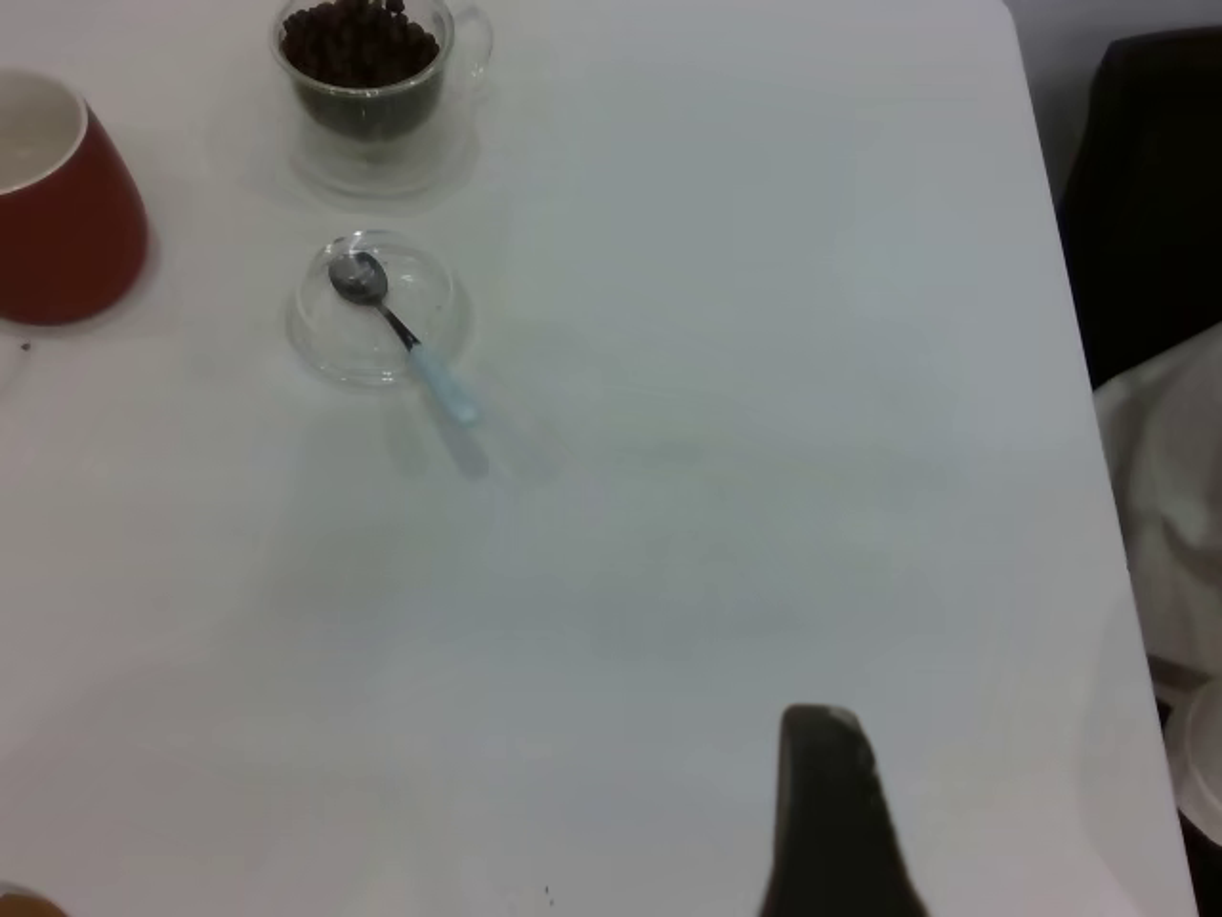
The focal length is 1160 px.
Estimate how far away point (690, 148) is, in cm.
65.1
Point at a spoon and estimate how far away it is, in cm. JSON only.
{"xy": [358, 276], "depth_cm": 57.9}
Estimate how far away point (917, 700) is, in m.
0.489
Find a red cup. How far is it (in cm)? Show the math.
Position in the image: (73, 228)
Edges: (74, 92), (74, 319)
Span in the image = 319 - 92 = 227 px
Actual span ≈ 10.1 cm
Distance = focal length × actual span / span in the image = 1160 × 10.1 / 227 = 51.6 cm
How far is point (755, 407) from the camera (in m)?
0.562
